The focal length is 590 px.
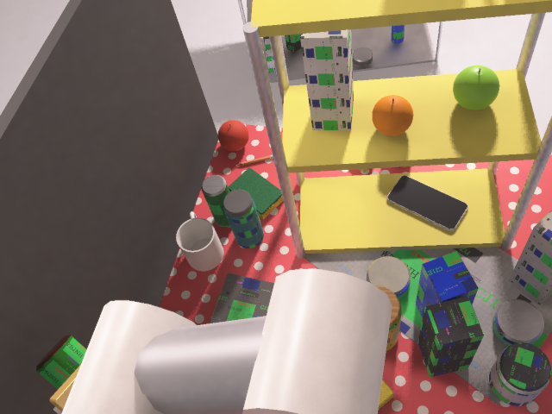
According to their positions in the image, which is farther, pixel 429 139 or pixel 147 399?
pixel 429 139

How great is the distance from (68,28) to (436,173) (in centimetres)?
79.7

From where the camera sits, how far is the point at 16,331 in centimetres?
83.9

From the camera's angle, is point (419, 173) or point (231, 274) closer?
point (231, 274)

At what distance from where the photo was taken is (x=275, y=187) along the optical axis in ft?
4.269

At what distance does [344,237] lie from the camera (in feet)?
4.013

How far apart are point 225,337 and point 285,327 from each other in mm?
68

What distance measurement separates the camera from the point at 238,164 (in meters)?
1.376

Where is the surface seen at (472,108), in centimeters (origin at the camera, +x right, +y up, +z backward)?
(32.0, 16.1, -95.5)

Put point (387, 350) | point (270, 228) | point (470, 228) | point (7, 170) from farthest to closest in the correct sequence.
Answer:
point (270, 228), point (470, 228), point (387, 350), point (7, 170)

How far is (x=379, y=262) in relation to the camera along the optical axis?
1162 mm

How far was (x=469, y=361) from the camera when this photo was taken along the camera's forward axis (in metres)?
1.029

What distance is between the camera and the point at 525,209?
1042mm

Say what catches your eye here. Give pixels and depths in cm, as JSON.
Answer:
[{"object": "can", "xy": [390, 275], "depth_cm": 114.4}, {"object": "jar", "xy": [243, 218], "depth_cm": 115.1}, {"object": "phone", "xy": [428, 203], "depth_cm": 122.9}, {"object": "box", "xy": [449, 336], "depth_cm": 92.1}]

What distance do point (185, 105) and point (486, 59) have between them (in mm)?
1559

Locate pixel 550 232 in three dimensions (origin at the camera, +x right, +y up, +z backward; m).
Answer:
(0.447, -0.041, -0.953)

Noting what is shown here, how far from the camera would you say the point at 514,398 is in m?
0.980

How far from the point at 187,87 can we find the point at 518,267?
781 millimetres
